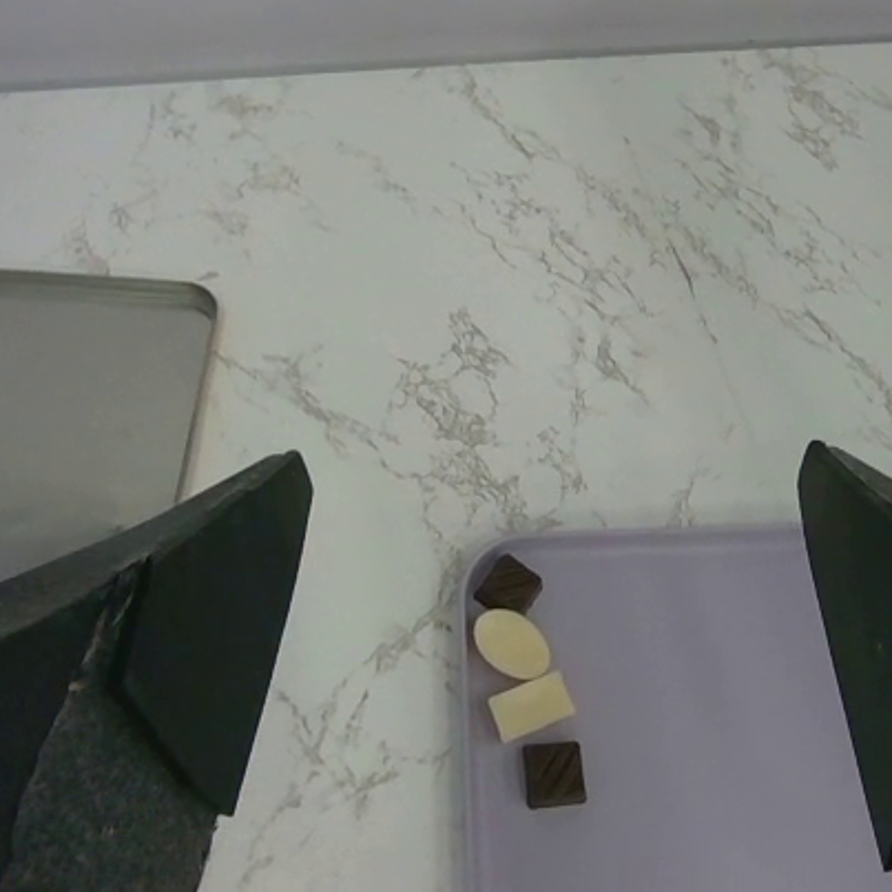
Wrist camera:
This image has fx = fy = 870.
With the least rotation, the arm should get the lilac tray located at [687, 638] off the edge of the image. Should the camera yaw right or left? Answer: left
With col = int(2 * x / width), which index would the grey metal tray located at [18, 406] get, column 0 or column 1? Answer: column 0
